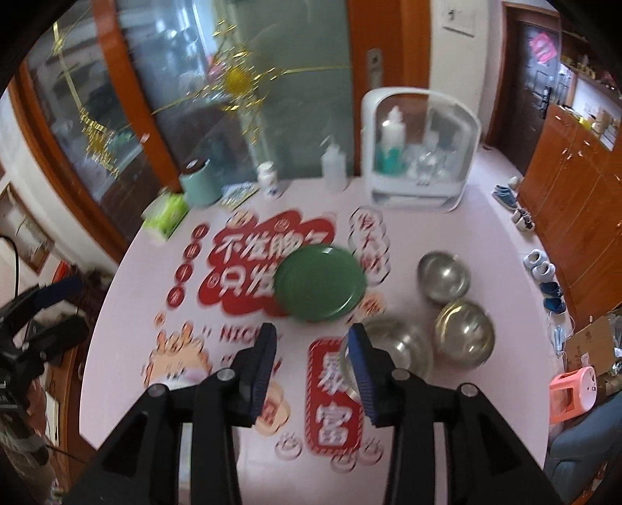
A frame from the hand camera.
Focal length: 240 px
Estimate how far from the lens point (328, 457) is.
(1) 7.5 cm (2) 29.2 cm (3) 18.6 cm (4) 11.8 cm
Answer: (2) 29.2 cm
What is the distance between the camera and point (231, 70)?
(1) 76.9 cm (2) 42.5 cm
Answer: (2) 42.5 cm
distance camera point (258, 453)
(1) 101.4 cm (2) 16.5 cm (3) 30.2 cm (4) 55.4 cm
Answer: (3) 30.2 cm
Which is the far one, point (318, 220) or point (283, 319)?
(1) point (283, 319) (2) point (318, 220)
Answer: (2) point (318, 220)
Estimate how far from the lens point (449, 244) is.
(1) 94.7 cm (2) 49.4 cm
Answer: (2) 49.4 cm
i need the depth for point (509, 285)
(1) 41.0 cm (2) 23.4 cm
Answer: (1) 41.0 cm
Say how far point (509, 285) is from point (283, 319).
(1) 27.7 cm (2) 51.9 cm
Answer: (2) 51.9 cm
